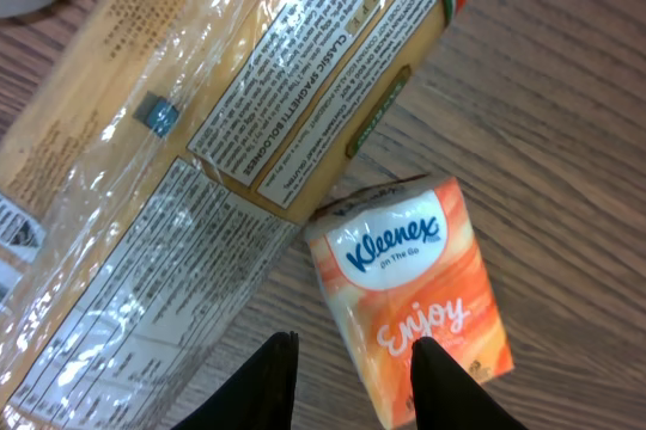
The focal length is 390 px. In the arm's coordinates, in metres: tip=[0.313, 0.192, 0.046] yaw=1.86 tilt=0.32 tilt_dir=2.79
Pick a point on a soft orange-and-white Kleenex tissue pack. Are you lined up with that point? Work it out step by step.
Soft orange-and-white Kleenex tissue pack: pixel (390, 238)
Spot straight below the gripper: (340, 318)
Gap right in the image: about 0.015 m
Gap up in the image: about 0.024 m
Image right, in the arm's axes = (cos(yaw), sin(yaw)) = (cos(1.86), sin(1.86)) = (-0.285, 0.958)
Image up, in the arm's axes = (-sin(yaw), cos(yaw)) = (-0.958, -0.285)
Move = gap right * image right + gap up * image up = 0.015 * (-0.285, 0.958) + 0.024 * (-0.958, -0.285) = (-0.027, 0.008) m
Goal = tip + move = (0.313, 0.192) + (-0.027, 0.008) = (0.286, 0.200) m
Distance to move = sqrt((-0.027)^2 + 0.008^2) = 0.028 m
Lined up (within 0.02 m)? 0.028 >= 0.02, so no
